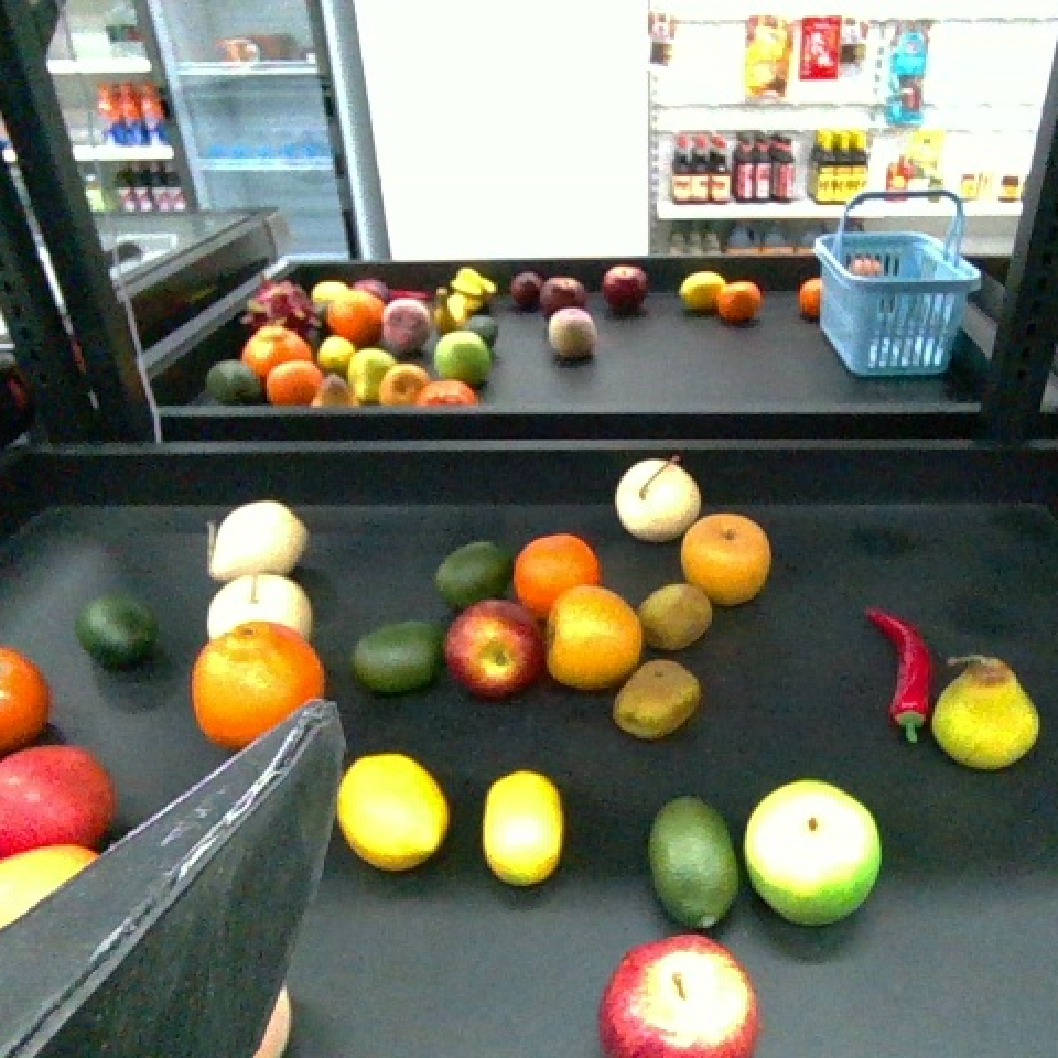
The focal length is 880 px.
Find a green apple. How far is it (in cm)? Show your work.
Pixel: (812, 851)
Opposite edges: (762, 800), (864, 903)
Size in pixels = √((864 - 762)² + (903 - 800)²) = 145 px
Real size ≈ 8.5 cm
Depth = focal length · real size / size in pixels = 880 · 8.5 / 145 = 51.6 cm
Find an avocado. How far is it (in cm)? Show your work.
Pixel: (693, 860)
Opposite edges: (677, 799), (709, 928)
Size in pixels = √((709 - 677)² + (928 - 799)²) = 133 px
Real size ≈ 8.1 cm
Depth = focal length · real size / size in pixels = 880 · 8.1 / 133 = 53.6 cm
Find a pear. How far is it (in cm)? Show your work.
Pixel: (988, 719)
Opposite edges: (965, 767), (1011, 669)
Size in pixels = √((1011 - 965)² + (767 - 669)²) = 108 px
Real size ≈ 8.1 cm
Depth = focal length · real size / size in pixels = 880 · 8.1 / 108 = 66.0 cm
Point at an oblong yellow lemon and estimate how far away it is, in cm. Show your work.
Pixel: (521, 827)
Opposite edges: (523, 770), (523, 887)
Size in pixels = 887 - 770 = 117 px
Real size ≈ 7.5 cm
Depth = focal length · real size / size in pixels = 880 · 7.5 / 117 = 56.4 cm
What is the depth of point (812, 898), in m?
0.523
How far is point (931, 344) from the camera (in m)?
1.446
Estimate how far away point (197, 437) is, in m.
1.073
